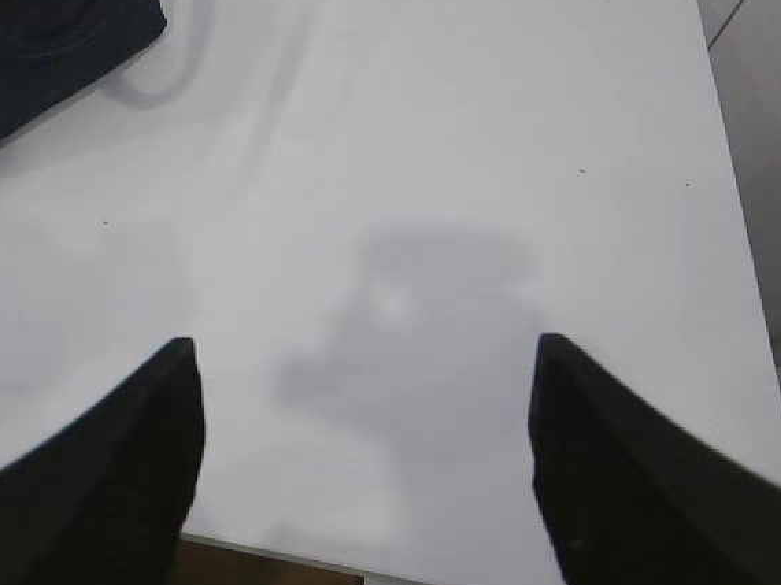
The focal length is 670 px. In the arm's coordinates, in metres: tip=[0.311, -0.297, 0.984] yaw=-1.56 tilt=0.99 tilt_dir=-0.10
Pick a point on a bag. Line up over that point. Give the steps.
Bag: pixel (34, 15)
Spot straight below the gripper: (279, 554)
Offset right in the image ≈ -0.140 m
Offset up in the image ≈ 0.241 m
Image right, in the arm's axes = (cos(yaw), sin(yaw)) = (cos(-1.56), sin(-1.56)) = (0.011, -1.000)
Image up, in the arm's axes = (-sin(yaw), cos(yaw)) = (1.000, 0.011)
Move = offset right · image right + offset up · image up = -0.140 · (0.011, -1.000) + 0.241 · (1.000, 0.011) = (0.239, 0.143) m
Target = tip + move = (0.311, -0.297) + (0.239, 0.143) = (0.550, -0.154) m
Length of the move = √(0.239² + 0.143²) = 0.279 m
Lined up before moving (within 0.02 m)? 0.279 ≥ 0.02, so no
